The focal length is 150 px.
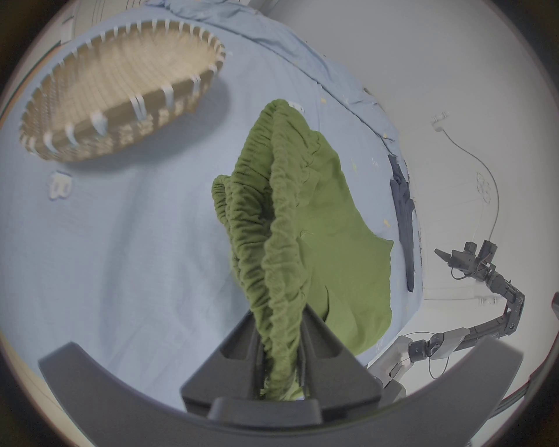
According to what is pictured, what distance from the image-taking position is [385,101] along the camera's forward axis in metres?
1.185

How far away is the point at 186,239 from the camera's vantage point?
0.143m

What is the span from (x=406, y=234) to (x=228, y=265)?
69.5cm

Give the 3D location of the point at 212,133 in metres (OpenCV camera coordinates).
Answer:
(-0.090, -0.123, 0.176)

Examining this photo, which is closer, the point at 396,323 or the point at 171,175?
the point at 171,175

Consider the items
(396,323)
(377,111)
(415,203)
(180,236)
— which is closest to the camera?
(180,236)

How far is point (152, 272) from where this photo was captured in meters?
0.117

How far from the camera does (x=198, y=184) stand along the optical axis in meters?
0.158

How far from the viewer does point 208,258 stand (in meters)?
0.152

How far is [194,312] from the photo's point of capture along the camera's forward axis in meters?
0.131

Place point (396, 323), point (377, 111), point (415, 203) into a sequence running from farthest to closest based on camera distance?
point (415, 203), point (377, 111), point (396, 323)

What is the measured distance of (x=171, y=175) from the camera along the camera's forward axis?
14.2 cm

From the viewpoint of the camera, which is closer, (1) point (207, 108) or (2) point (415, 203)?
(1) point (207, 108)

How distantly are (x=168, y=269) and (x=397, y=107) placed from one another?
82.24 inches

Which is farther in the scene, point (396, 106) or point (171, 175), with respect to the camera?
point (396, 106)

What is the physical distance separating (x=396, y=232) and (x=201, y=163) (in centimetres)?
65.4

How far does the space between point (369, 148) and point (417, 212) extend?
77.6cm

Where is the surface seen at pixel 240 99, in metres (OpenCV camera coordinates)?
(-0.067, -0.217, 0.213)

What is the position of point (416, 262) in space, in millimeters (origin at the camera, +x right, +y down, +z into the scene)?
(807, 227, 678)

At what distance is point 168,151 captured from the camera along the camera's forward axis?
0.465 feet

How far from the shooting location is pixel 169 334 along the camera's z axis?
0.111 m

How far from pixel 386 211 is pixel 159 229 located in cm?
61.3

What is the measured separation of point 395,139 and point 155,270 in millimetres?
1162
